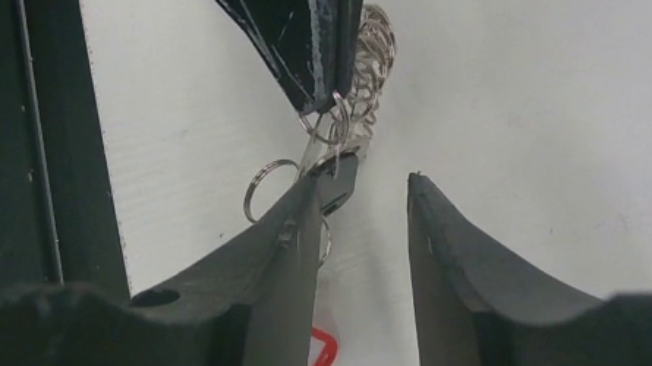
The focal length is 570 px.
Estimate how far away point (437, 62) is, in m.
0.34
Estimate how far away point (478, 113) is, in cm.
33.5
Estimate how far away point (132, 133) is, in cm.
31.4
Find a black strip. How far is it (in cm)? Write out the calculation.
Position in the image: (84, 213)
Edge pixels: (30, 36), (82, 28)
Size in the image = √((82 - 30)² + (36 - 28)²) = 53 px
True size ≈ 2.9 cm
Distance from the camera = focal length × true size / size in the image = 570 × 2.9 / 53 = 31.2 cm
